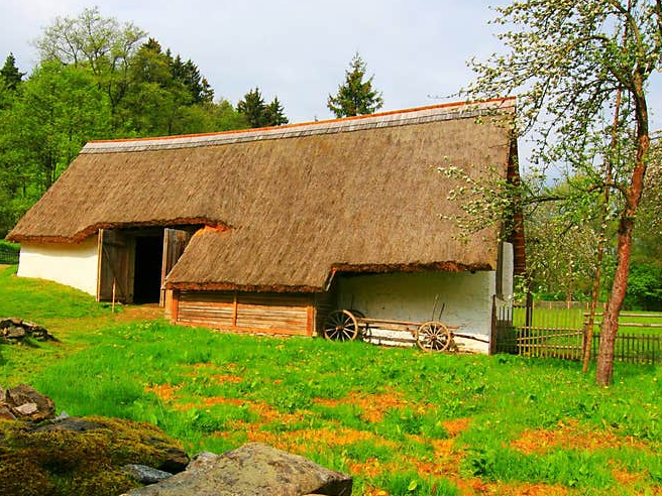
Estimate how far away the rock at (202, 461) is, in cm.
420.3
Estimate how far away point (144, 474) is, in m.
3.719
